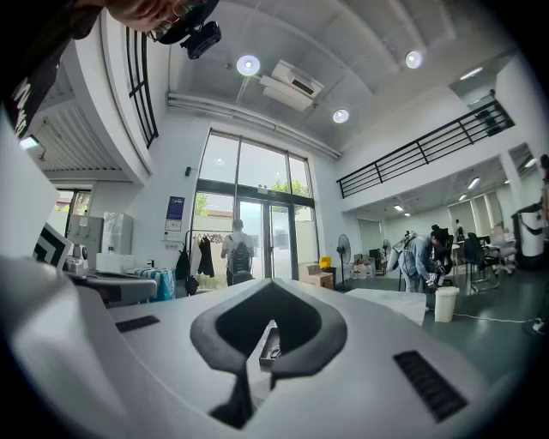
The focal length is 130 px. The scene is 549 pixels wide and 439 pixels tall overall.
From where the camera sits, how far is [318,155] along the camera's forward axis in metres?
4.50

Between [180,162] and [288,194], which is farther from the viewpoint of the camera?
[288,194]

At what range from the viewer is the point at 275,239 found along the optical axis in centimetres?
325.1

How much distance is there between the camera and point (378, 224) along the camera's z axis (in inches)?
224.67

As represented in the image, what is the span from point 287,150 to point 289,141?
324 mm

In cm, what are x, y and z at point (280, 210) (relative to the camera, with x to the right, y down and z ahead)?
(13.9, -17.4, 354.8)

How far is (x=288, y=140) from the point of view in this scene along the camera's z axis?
3913 mm

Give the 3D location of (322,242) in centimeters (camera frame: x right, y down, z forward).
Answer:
(136.1, 75.1, 365.2)

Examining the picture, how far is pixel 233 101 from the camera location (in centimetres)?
299.1

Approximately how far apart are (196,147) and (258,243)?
2690 mm

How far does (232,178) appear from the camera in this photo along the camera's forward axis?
306.7cm

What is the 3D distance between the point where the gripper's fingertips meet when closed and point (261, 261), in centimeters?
301.0

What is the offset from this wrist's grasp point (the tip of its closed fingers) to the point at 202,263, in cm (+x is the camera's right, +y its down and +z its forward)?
(-120.4, 72.6, 180.5)

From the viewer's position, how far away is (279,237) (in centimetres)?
332.3

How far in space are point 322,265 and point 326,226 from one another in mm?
1149

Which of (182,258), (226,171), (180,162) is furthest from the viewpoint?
(226,171)

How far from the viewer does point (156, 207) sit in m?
1.86

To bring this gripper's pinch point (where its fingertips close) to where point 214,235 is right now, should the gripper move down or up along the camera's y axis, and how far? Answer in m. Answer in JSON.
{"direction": "down", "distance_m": 0.333}

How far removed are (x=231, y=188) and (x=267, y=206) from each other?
3.332 ft

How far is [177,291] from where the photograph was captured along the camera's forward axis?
167.3 cm

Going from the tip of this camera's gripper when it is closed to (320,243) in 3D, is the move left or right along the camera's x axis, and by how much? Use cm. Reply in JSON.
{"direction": "right", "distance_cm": 133.4}

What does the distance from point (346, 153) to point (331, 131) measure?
3.967 ft

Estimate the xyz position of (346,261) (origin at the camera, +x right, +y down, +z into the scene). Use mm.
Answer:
(1761, 1135, 2918)

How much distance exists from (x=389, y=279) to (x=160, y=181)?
6.13m

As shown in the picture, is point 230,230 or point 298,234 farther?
point 298,234

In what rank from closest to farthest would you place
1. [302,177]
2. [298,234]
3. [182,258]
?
1. [182,258]
2. [298,234]
3. [302,177]

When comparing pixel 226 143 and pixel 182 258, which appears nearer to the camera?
pixel 182 258
